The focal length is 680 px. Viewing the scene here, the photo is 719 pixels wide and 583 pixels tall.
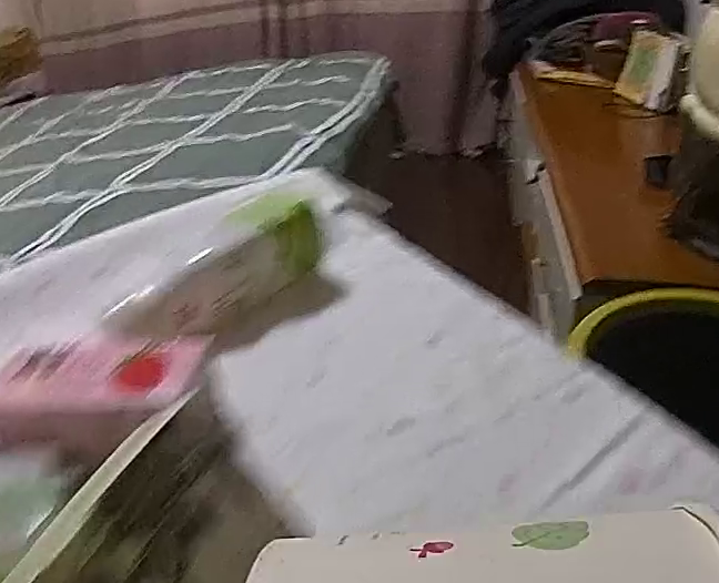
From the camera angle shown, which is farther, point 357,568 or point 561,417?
point 561,417

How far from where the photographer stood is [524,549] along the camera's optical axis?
9.7 centimetres

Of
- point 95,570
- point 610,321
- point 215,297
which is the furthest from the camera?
point 610,321

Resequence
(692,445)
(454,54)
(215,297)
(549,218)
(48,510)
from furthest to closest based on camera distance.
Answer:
(454,54) > (549,218) > (215,297) > (692,445) > (48,510)

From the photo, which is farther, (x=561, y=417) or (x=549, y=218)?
(x=549, y=218)

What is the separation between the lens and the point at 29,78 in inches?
124.86

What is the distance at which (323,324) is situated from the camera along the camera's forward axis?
1.357 feet

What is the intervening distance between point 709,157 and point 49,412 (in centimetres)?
83.2

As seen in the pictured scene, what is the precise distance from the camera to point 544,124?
58.40 inches

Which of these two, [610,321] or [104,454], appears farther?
[610,321]

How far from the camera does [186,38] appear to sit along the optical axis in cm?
304.4

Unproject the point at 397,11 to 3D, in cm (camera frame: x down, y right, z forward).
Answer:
(-125.5, 11.9, 286.8)

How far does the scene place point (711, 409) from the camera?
527 millimetres

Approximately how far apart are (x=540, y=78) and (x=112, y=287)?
176.6cm

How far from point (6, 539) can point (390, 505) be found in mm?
159

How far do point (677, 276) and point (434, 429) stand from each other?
2.031 ft

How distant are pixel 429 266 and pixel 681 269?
51.5 centimetres

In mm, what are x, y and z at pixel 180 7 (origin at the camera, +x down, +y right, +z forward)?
(-1376, -885, 2992)

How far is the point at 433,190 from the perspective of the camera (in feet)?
9.243

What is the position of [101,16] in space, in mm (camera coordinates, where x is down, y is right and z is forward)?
(-1412, -1311, 3049)

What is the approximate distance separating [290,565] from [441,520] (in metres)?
0.178

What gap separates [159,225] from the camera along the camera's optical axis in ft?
1.705

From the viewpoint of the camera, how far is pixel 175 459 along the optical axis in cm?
21.0
